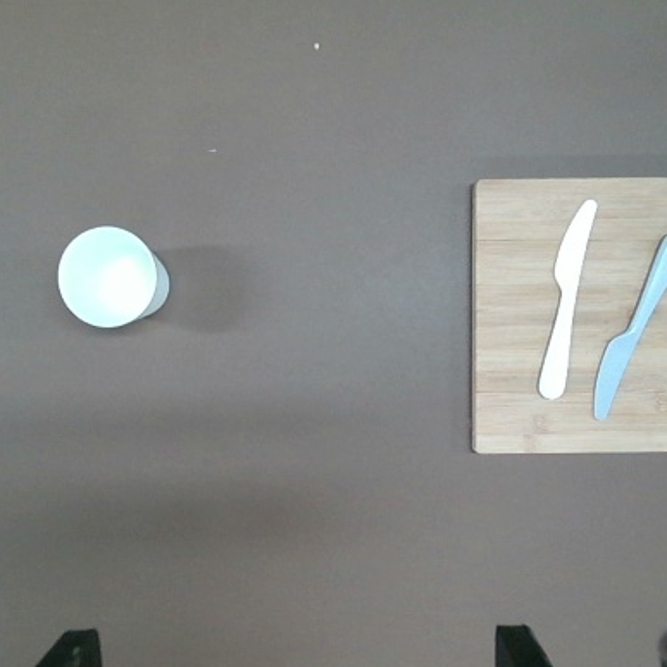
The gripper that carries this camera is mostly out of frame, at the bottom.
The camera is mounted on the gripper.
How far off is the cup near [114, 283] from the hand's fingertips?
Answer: 0.425 metres.
